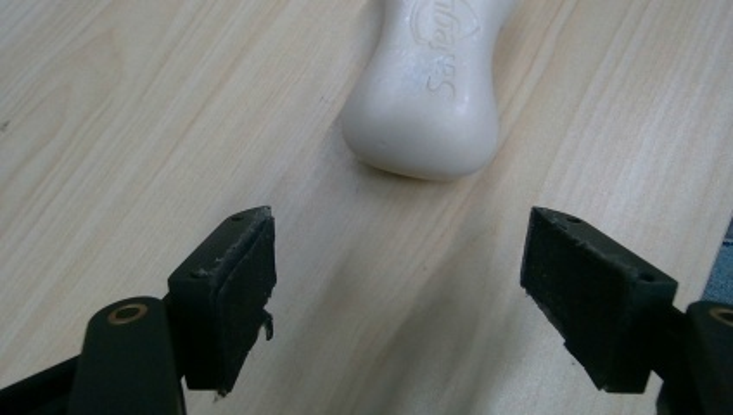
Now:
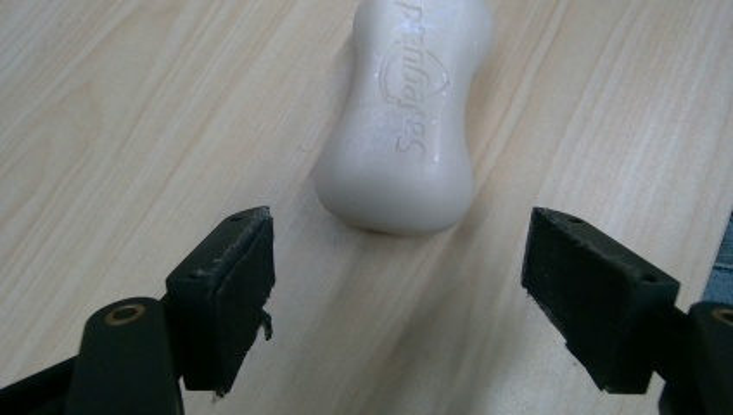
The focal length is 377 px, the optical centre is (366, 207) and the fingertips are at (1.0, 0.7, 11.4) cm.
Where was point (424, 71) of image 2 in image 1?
[455, 16]
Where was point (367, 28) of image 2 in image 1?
out of view
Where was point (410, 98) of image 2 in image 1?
[440, 41]
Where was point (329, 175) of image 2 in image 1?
[358, 113]
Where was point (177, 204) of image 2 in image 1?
[198, 151]
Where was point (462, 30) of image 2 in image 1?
out of view
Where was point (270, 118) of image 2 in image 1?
[294, 69]
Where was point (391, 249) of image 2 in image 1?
[413, 197]
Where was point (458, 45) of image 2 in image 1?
out of view
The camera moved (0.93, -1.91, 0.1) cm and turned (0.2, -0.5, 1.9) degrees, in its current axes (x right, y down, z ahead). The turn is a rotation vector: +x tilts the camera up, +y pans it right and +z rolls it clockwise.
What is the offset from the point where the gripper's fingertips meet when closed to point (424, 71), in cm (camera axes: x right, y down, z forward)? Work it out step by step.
Match in image 1: (455, 16)
Lens distortion: small
Corrected for the turn = (455, 16) rotated by (-0.2, 0.5, -1.9) degrees = (452, 14)
Disparity in y = 14 - 71 = -57 px
Pixels from centre = 14 - 207 = -193 px
Depth = (focal length × move down - pixels from centre × move ahead) / disparity = (377 × (-1.91) - (-193) × 0.1) / (-57) = (-720.07 - (-19.3)) / (-57) = -700.77 / (-57) = 12.3 cm
Right of the camera = (x - centre x) × depth / focal length = (424 - 366) × 12.3 / 377 = 1.9 cm
Down from the camera = (y - centre y) × depth / focal length = (71 - 207) × 12.3 / 377 = -4.4 cm
Offset = (right, down, depth) - fingertips = (1.9, -4.4, 12.3) - (1.0, 0.7, 11.4) = (0.9, -5.1, 0.9) cm
Between the fingers? no
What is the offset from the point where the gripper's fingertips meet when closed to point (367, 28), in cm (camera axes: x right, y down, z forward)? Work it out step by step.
Match in image 1: out of view, so can't triangulate
Depth ≈ 12.9 cm
Right of the camera = (x - centre x) × depth / focal length = (367 - 366) × 12.9 / 377 = 0.0 cm
Down from the camera = (y - centre y) × depth / focal length = (28 - 207) × 12.9 / 377 = -6.1 cm
Offset = (right, down, depth) - fingertips = (0.0, -6.1, 12.9) - (1.0, 0.7, 11.4) = (-1.0, -6.8, 1.5) cm
Between the fingers? no
